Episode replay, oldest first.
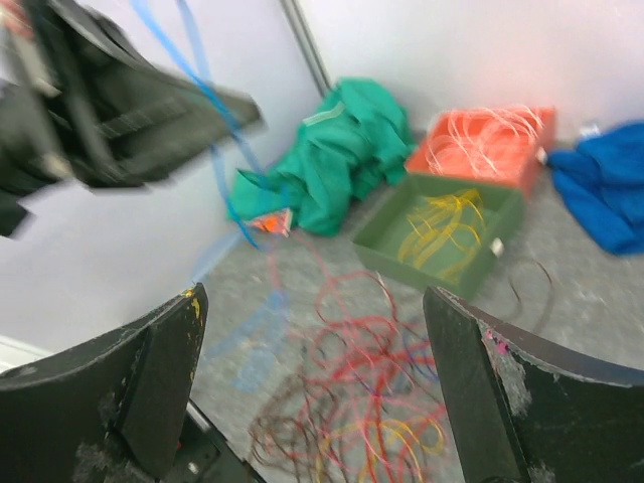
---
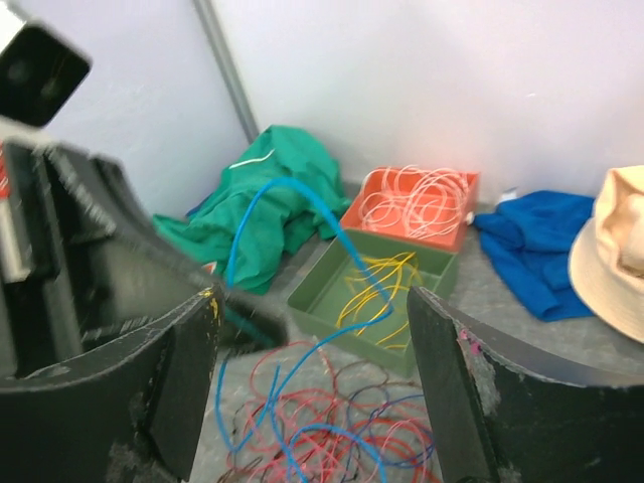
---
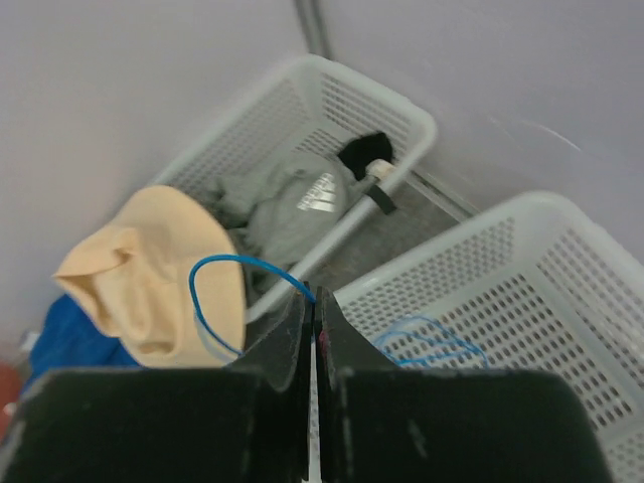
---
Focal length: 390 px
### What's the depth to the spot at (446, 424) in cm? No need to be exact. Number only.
3

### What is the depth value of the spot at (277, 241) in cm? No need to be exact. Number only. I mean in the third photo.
47

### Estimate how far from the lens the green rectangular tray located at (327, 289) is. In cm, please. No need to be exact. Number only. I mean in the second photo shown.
66

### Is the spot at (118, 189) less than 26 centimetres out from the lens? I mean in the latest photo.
No

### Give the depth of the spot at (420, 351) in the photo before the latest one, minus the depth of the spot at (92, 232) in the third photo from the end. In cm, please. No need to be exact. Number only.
-59

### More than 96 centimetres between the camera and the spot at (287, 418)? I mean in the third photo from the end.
No

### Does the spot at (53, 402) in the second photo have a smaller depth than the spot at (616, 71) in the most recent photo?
Yes

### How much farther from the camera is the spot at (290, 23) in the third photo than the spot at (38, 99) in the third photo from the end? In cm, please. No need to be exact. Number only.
35

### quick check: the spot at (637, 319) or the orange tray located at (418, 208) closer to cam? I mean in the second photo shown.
spot at (637, 319)

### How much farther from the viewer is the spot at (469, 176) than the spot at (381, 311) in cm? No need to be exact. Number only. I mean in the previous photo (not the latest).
10

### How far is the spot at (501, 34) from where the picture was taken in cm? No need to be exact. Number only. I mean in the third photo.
33

